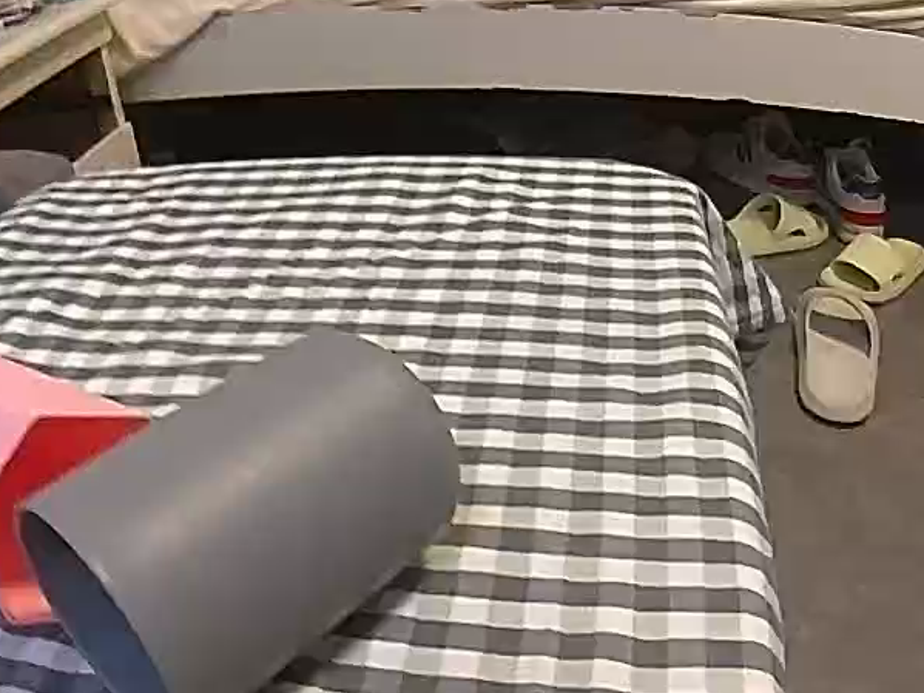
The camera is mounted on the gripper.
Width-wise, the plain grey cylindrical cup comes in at 0.065 meters.
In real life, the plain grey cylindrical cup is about 0.116 meters long.
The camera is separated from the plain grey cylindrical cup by 0.212 meters.
